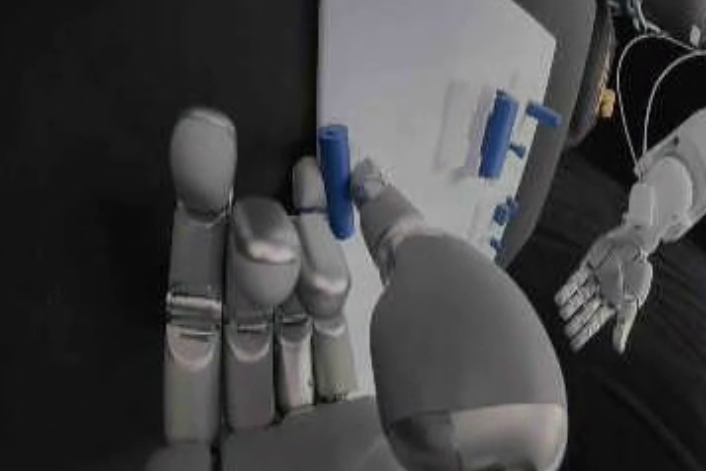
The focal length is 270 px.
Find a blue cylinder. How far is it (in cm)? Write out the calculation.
Pixel: (501, 125)
Edges: (487, 176), (507, 96)
Apparent span = sqrt((507 - 487)^2 + (176 - 96)^2) = 82 px
Actual span ≈ 5.8 cm
Depth = focal length * actual span / apparent span = 270 * 5.8 / 82 = 19.1 cm
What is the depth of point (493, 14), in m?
0.172
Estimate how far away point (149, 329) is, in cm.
11.2
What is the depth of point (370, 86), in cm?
13.6
